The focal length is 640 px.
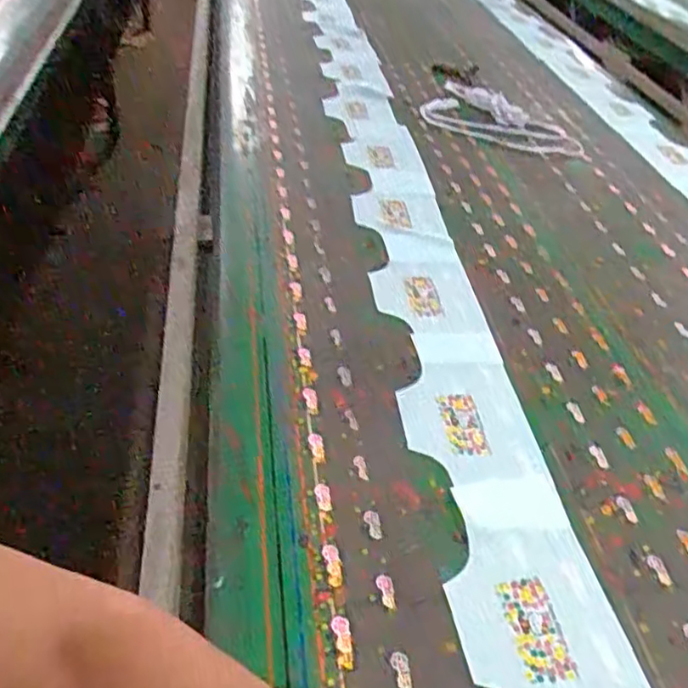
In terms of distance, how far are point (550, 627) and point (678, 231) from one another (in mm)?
922

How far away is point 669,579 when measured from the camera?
69.7cm

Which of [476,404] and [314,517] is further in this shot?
[476,404]

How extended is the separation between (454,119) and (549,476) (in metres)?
1.05

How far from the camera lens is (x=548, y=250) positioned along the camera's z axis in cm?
120.0

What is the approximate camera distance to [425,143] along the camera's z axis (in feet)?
4.79

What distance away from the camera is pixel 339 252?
3.634 feet

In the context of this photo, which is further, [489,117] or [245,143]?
[489,117]

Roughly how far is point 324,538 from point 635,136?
4.501ft

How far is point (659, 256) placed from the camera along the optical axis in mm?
1204

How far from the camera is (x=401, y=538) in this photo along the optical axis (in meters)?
0.70

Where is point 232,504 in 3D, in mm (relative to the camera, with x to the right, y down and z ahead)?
(-125, 179, 722)

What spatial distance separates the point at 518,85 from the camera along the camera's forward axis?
76.74 inches

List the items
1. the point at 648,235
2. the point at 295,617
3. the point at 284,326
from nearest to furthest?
the point at 295,617 < the point at 284,326 < the point at 648,235

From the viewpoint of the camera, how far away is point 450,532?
71.1 cm

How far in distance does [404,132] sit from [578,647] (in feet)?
3.66

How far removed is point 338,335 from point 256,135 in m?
0.60

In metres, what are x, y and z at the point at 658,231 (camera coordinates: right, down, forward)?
(0.617, -0.221, 1.265)

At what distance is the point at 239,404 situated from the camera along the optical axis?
2.828 ft

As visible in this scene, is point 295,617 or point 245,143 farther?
point 245,143

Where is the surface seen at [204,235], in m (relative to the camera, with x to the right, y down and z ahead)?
(-0.234, -0.181, 1.078)

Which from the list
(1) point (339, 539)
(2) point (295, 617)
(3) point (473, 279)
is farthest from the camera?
(3) point (473, 279)

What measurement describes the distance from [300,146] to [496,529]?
2.982ft
